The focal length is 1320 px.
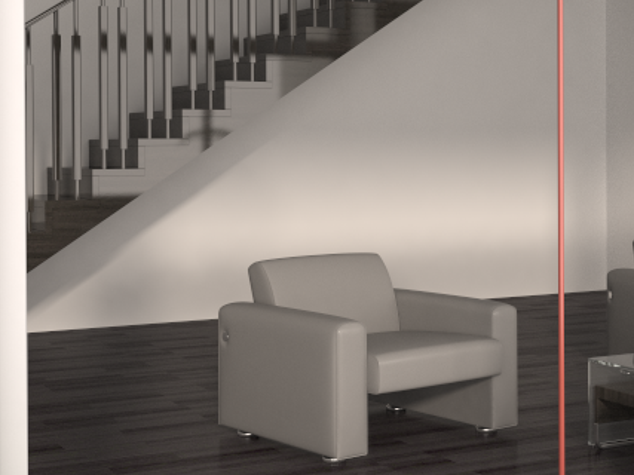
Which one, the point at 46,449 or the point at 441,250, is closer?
the point at 46,449

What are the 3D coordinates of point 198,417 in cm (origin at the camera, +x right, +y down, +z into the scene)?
(-52, 79, 587)

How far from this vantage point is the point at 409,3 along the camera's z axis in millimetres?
8584

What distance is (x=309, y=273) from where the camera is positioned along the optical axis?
560 centimetres

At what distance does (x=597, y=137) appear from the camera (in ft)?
34.6

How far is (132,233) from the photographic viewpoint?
8.89 meters

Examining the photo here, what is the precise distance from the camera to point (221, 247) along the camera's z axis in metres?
9.17

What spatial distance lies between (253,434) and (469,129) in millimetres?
5129

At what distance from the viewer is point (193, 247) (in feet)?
29.8

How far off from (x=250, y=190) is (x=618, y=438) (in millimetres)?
4484

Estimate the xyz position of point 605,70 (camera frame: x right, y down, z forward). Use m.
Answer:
(2.35, -1.36, 10.55)

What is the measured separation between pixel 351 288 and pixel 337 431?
925 mm

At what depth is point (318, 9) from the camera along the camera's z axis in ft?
28.5

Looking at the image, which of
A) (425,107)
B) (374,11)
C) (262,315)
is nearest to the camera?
(262,315)

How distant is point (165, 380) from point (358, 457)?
1964 millimetres

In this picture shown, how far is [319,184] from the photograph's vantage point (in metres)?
9.48

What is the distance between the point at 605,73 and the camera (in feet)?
34.6

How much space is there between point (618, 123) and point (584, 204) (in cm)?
70

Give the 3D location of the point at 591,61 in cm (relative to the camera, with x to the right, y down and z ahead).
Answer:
(222, -142, 1048)

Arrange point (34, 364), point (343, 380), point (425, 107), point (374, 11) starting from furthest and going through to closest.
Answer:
point (425, 107) → point (374, 11) → point (34, 364) → point (343, 380)

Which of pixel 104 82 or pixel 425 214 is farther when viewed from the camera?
pixel 425 214

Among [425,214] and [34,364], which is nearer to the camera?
[34,364]

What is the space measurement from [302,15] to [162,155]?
1.66 meters
